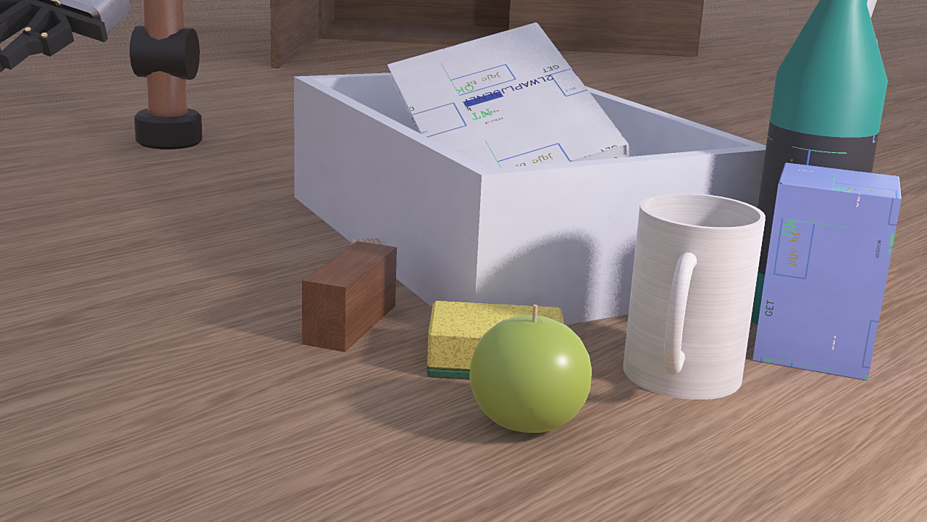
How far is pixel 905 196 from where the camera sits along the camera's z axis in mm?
1202

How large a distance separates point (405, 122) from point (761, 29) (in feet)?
5.65

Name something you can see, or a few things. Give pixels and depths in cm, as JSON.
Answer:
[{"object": "block", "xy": [348, 296], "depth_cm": 73.7}, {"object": "book", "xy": [506, 102], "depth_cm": 93.4}]

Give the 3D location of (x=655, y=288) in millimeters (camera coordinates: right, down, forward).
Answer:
(121, 18, 691)

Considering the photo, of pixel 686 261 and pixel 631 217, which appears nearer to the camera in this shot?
pixel 686 261

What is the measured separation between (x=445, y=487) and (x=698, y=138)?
1.461 ft

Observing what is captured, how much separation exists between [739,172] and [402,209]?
0.26m

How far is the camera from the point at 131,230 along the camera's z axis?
96.8cm

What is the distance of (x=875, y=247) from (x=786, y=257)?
0.183 feet

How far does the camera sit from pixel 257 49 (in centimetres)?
195.9

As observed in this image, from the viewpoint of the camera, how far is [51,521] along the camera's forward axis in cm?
54.0

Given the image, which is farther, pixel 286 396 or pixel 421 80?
pixel 421 80

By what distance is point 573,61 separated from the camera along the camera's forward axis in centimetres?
199.4

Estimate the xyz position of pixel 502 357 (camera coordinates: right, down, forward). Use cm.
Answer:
(2.2, 5.4, 62.0)

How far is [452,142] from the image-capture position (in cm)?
90.2

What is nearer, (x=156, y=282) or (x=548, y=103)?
(x=156, y=282)

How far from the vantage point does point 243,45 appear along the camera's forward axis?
2.00 m

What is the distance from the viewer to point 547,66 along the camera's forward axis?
0.97 metres
